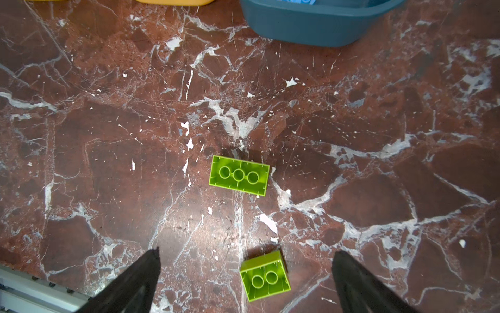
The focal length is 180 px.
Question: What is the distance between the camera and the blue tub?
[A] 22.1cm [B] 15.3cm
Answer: B

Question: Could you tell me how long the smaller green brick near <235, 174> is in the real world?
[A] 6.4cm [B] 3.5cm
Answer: A

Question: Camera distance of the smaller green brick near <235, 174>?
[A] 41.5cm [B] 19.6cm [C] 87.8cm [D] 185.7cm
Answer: B

